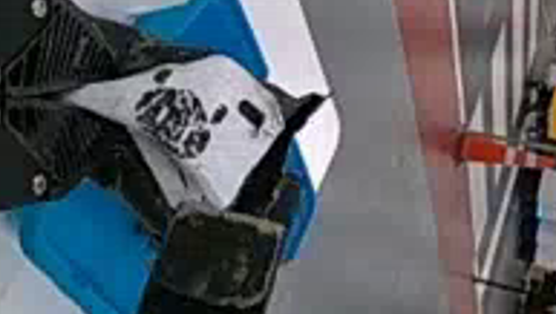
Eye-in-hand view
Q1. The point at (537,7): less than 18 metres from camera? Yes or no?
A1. yes

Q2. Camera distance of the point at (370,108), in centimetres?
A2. 328.3 centimetres

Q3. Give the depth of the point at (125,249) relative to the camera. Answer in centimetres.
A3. 52.0 centimetres

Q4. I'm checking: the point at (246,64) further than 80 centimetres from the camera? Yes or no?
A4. no

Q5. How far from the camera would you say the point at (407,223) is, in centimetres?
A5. 435.5 centimetres

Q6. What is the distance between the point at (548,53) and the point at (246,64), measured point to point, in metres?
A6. 9.670 metres

